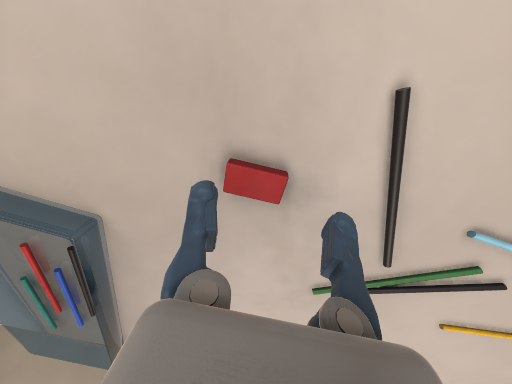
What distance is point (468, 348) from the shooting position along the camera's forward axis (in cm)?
27.9

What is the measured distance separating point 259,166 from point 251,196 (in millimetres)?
26

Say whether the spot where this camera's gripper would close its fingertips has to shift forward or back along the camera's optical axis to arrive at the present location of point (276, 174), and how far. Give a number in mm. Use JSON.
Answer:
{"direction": "forward", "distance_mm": 18}

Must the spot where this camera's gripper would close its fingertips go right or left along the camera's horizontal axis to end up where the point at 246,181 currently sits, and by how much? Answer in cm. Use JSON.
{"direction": "left", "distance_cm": 1.8}

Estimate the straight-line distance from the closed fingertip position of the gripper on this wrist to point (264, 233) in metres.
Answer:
0.074

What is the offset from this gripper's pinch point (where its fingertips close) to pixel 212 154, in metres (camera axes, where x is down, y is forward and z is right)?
(-0.042, 0.026, -0.047)

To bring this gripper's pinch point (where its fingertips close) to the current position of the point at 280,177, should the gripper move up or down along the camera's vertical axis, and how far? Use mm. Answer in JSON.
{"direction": "up", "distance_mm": 23}

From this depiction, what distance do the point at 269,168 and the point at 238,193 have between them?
0.109ft

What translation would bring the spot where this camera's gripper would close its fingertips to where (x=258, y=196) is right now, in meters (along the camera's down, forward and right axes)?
(-0.008, 0.029, -0.009)

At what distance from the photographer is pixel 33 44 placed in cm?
11.9

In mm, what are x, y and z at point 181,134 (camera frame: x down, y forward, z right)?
(-45, 142, -58)

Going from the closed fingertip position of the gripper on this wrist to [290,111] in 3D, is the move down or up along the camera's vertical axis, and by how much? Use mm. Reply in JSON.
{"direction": "up", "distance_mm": 68}

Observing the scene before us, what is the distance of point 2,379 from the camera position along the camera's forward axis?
45.50 inches

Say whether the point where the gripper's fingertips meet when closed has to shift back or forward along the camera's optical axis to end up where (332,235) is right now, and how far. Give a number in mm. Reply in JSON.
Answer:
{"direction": "back", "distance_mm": 20}

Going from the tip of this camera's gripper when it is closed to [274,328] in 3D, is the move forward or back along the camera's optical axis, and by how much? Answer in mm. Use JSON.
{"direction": "back", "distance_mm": 80}

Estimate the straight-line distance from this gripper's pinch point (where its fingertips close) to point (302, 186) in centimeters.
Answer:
4.8

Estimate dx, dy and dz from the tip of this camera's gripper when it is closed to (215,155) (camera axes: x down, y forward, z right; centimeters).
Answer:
(-4.1, 2.6, -4.4)

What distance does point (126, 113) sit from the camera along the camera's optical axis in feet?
0.449

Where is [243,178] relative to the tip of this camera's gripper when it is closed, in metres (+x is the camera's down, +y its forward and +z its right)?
(-0.022, 0.022, -0.021)

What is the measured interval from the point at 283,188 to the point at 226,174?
1.85 inches
